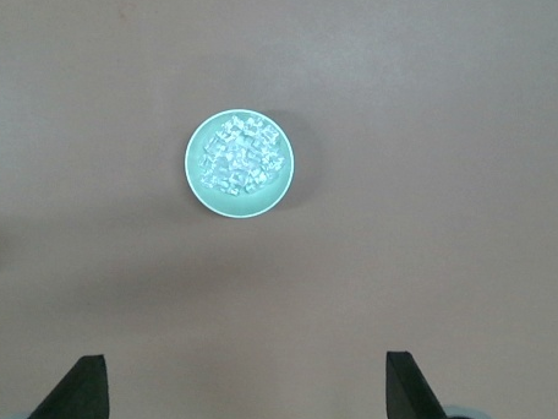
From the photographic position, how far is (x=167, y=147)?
62.9cm

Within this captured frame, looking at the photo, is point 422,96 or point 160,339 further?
point 160,339

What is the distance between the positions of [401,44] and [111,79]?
0.380 meters

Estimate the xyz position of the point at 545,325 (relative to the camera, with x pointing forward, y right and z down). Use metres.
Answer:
(0.674, 0.377, 0.164)

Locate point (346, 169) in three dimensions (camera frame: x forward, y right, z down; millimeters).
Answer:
(633, 91, -54)

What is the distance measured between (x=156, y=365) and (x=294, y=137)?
0.381m

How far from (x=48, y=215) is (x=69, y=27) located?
0.251m

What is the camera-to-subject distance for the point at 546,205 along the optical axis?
640 mm

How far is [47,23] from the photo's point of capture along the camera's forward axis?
1.961 ft

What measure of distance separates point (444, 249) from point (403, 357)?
54.5cm

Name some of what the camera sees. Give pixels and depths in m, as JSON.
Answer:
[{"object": "ice", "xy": [240, 157], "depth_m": 0.607}]

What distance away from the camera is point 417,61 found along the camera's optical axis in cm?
60.5

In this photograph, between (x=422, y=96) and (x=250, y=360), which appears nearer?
(x=422, y=96)

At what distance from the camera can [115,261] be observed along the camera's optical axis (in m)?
0.659

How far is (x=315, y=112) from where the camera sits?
61.8cm

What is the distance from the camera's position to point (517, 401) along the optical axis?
69.8 cm

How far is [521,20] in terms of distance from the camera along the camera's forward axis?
0.594m

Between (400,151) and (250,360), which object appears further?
(250,360)
